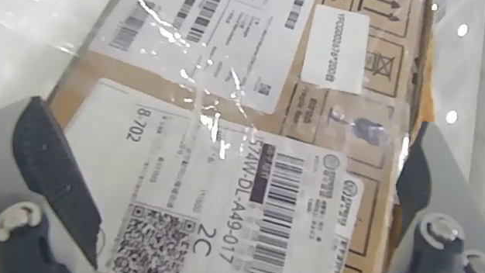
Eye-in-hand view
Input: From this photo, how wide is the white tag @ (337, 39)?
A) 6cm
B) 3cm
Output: B
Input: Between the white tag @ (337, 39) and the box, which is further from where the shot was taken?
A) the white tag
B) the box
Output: A
